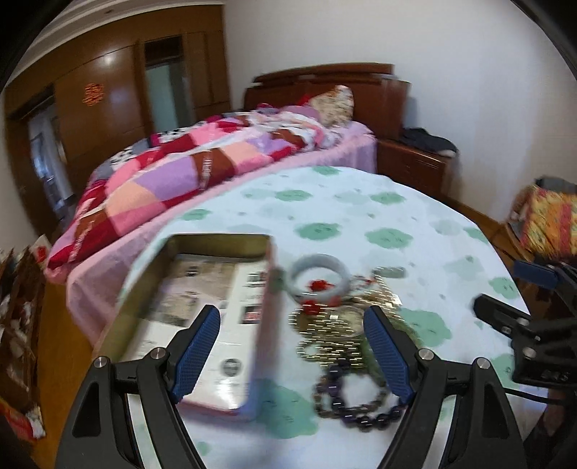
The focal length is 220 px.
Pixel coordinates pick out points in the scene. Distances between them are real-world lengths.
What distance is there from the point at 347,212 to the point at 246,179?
0.660 meters

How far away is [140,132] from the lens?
2228 millimetres

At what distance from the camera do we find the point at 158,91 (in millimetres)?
2551

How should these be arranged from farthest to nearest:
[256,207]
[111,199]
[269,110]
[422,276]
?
1. [269,110]
2. [111,199]
3. [256,207]
4. [422,276]

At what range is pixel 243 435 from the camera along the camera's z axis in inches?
4.99

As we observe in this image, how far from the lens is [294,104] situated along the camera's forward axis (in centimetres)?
182.3

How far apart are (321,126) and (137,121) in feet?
8.674

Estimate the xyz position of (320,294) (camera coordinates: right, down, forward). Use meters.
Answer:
(0.031, 0.048, 0.228)

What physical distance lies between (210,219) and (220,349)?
251 mm

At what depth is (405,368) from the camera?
0.212ft

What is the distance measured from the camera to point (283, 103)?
75.92 inches

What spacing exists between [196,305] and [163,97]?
4169 mm

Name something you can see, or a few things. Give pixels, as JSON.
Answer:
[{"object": "open rectangular metal tin", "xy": [202, 307]}]

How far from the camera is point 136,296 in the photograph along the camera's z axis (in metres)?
0.203

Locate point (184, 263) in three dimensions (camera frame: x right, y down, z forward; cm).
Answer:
(-15.1, 2.1, 28.8)

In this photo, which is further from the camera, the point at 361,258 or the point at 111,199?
the point at 111,199

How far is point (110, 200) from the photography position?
2.153 feet

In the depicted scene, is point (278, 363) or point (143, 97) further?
point (143, 97)
